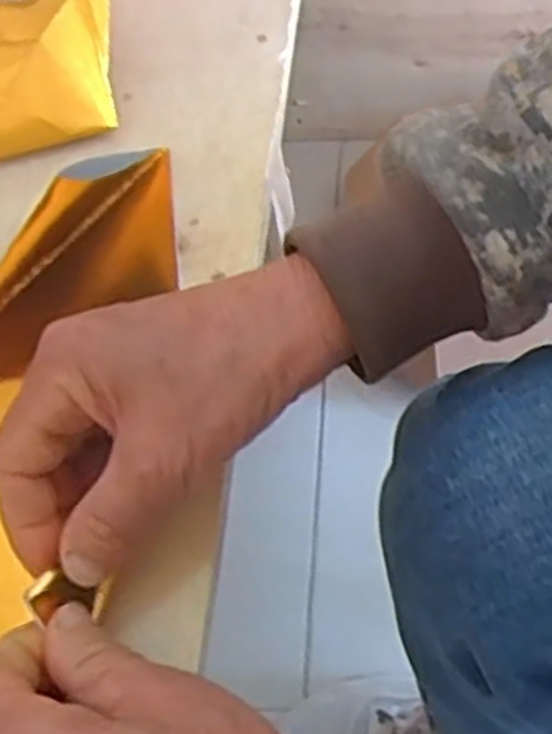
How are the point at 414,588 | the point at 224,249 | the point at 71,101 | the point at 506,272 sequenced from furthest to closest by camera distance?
the point at 71,101
the point at 224,249
the point at 414,588
the point at 506,272

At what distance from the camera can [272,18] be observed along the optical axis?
490 millimetres

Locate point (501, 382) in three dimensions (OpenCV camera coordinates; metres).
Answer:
(0.073, 0.005, 0.291)

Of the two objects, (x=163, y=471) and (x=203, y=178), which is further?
(x=203, y=178)

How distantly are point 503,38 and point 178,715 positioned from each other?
29.73 inches

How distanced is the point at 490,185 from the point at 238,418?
0.331ft

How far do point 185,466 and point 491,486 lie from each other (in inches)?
3.63

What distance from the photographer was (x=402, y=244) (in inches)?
11.07

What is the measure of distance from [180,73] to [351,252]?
24.1 centimetres

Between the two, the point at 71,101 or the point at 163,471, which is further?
the point at 71,101

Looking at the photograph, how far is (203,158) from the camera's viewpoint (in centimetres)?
43.5

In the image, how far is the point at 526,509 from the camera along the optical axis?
27.0 centimetres

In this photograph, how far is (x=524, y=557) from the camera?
270 mm

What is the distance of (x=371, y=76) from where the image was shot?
3.050 ft

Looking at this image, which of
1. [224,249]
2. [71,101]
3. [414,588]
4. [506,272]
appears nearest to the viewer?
[506,272]

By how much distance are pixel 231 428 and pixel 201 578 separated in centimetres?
7.7

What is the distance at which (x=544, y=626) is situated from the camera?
274 mm

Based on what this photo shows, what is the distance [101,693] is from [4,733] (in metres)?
0.031

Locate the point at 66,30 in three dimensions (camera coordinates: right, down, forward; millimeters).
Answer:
(-102, -166, 447)

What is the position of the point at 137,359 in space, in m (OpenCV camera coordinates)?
(-0.040, -0.003, 0.273)

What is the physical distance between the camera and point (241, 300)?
0.903ft

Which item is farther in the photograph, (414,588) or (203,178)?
(203,178)

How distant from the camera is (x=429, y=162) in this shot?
0.882 feet
